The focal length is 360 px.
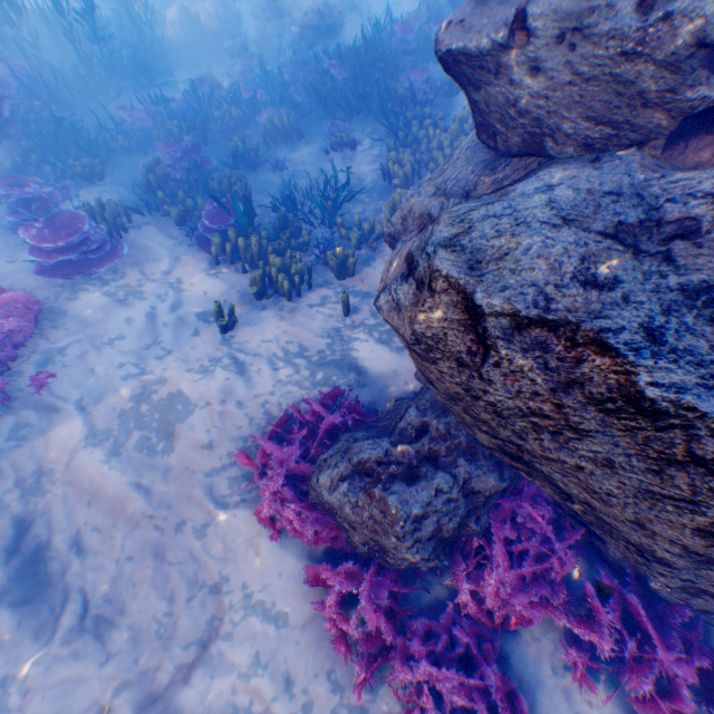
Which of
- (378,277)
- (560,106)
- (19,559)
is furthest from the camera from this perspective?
(378,277)

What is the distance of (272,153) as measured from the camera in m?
10.5

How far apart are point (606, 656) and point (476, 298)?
3936 mm

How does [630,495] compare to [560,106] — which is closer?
[630,495]

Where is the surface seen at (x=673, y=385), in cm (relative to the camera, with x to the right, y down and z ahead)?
(181, 16, 204)

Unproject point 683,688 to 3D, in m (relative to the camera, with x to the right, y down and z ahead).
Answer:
(3.09, 3.14, 3.38)

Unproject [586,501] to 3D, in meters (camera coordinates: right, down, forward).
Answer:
(1.87, 1.18, 2.92)

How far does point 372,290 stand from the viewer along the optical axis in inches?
283

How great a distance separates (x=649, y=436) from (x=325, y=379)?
4.38 meters

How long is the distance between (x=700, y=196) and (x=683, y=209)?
163mm

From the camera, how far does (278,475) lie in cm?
475

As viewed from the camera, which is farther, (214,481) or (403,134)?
(403,134)

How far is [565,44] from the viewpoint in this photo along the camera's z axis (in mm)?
3164

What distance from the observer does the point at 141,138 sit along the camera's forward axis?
10891 mm

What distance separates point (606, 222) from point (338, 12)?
1909 cm

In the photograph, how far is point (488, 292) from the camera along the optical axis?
104 inches

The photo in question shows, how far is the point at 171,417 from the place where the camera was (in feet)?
17.9

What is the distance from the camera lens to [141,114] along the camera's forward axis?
35.2 ft

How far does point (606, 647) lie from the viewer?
3516mm

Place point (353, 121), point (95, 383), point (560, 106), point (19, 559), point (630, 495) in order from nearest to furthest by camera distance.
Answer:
point (630, 495)
point (560, 106)
point (19, 559)
point (95, 383)
point (353, 121)

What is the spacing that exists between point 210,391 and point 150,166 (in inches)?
270

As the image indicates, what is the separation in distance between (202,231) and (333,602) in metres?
7.08

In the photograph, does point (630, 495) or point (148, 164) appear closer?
point (630, 495)
